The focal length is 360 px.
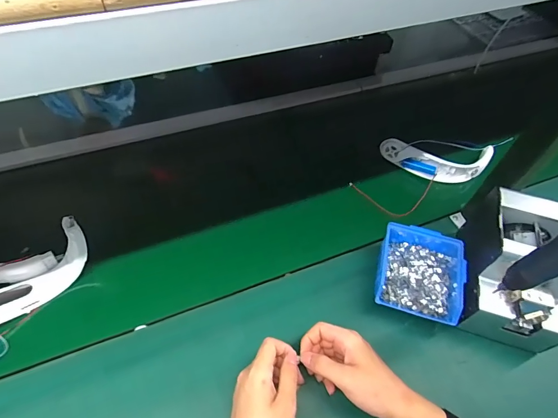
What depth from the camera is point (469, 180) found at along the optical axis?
76.7cm

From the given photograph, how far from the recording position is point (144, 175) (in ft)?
4.697

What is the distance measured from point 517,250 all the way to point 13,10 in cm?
56.3

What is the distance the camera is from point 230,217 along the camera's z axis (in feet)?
5.117

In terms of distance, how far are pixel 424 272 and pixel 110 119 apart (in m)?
1.704

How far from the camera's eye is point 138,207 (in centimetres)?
147.2

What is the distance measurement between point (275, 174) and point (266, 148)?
11.3cm

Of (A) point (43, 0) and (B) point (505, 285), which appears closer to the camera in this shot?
(A) point (43, 0)

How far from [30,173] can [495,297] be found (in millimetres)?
1387

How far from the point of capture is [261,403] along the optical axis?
0.398m

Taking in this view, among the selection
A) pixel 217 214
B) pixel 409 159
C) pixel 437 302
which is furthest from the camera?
pixel 217 214

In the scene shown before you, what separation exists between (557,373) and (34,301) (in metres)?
0.807

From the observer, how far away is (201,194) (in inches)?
59.79

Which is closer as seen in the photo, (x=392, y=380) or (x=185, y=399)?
(x=392, y=380)

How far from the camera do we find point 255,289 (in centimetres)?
59.8

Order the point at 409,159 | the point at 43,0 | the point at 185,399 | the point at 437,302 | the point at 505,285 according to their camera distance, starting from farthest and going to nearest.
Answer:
the point at 409,159 → the point at 437,302 → the point at 185,399 → the point at 505,285 → the point at 43,0

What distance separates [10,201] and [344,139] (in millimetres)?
1154

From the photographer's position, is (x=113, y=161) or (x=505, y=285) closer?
(x=505, y=285)

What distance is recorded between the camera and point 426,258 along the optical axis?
591 millimetres

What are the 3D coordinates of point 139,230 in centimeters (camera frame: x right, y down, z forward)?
(-58.0, 8.8, 149.5)

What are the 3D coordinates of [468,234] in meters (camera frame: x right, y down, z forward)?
(0.320, 0.042, 0.600)

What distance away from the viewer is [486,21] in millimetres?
1195

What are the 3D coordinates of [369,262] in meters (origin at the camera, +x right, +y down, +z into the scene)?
(0.160, 0.094, 0.629)
